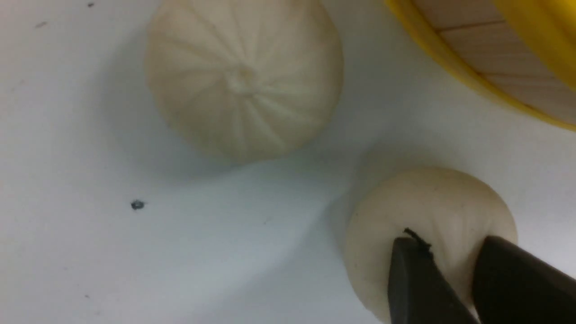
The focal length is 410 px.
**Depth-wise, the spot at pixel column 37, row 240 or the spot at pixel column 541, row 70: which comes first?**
The spot at pixel column 541, row 70

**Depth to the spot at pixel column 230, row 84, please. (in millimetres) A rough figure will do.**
89 millimeters

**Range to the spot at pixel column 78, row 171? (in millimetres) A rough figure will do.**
130 millimeters

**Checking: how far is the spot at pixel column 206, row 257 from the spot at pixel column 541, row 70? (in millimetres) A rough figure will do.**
112 millimeters

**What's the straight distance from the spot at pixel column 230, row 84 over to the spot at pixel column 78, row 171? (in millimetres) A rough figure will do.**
71 millimeters

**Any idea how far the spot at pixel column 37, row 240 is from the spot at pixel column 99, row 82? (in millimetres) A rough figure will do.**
57 millimeters

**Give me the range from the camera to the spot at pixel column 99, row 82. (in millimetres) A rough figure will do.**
124 millimeters

